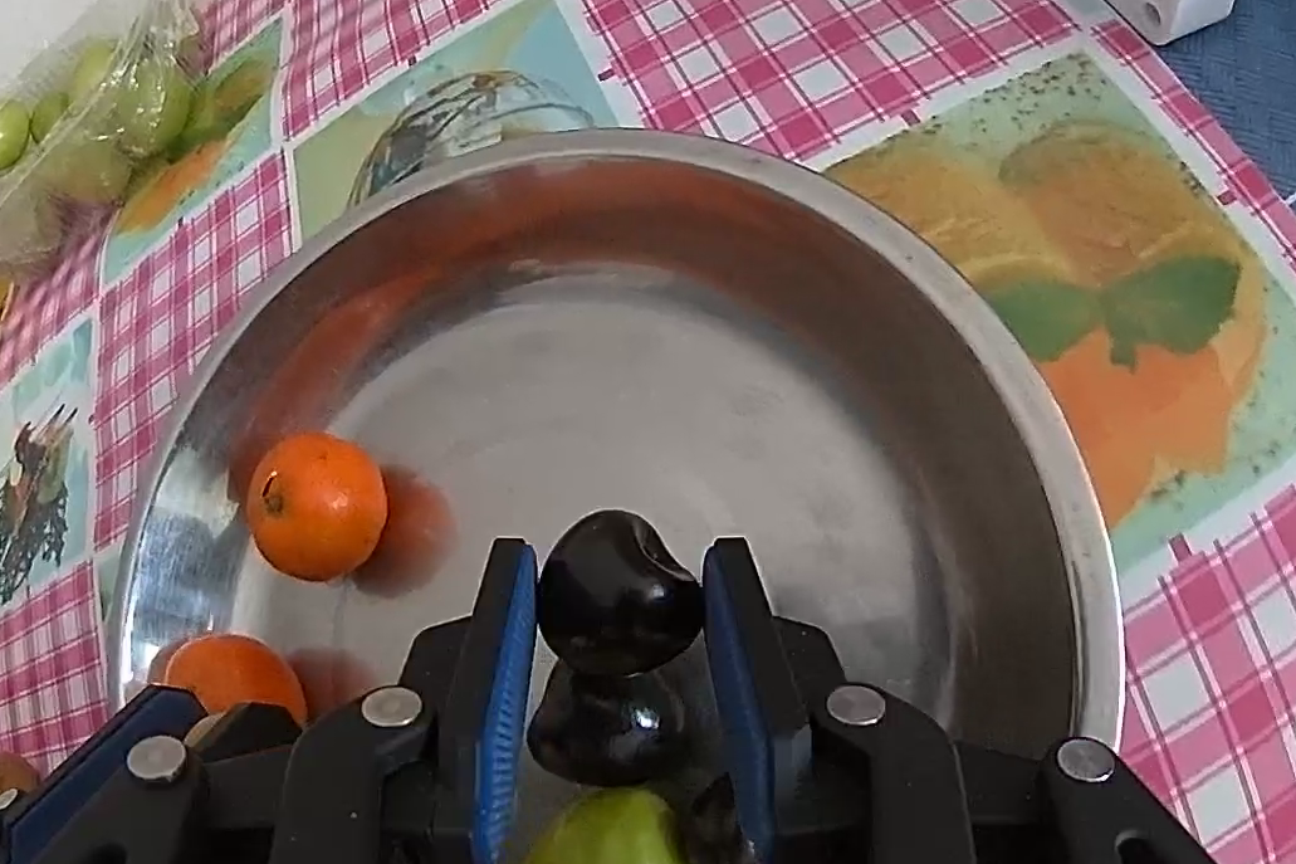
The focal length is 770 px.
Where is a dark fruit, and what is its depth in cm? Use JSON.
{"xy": [616, 603], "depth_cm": 11.6}
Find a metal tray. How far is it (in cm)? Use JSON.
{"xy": [679, 331], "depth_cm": 17.7}
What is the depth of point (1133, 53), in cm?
15.9
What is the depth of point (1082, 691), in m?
0.093
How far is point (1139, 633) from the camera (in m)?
0.116
